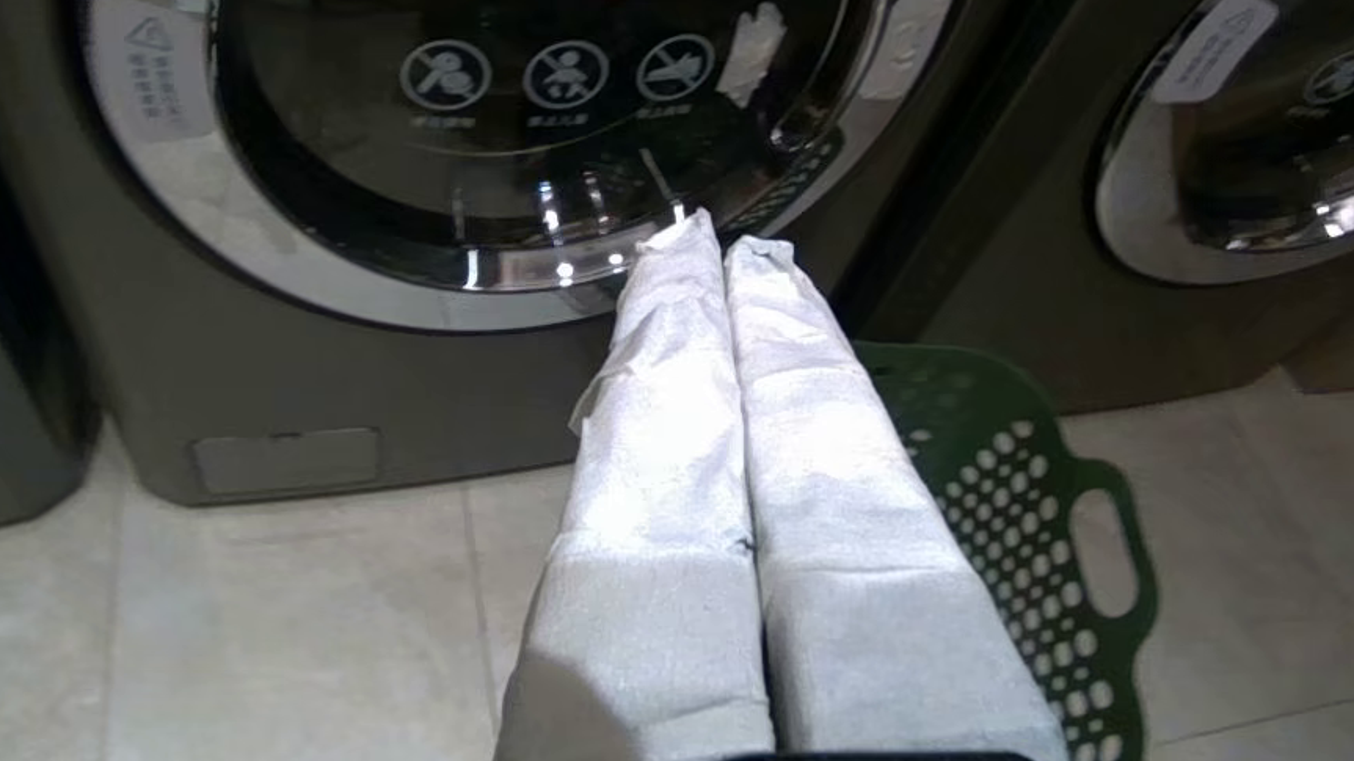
To grasp the white taped plate at (148, 43), the gripper must open about 5.6 cm.
The z-distance from the camera to the white taped label at (1235, 22) is 70.0 cm.
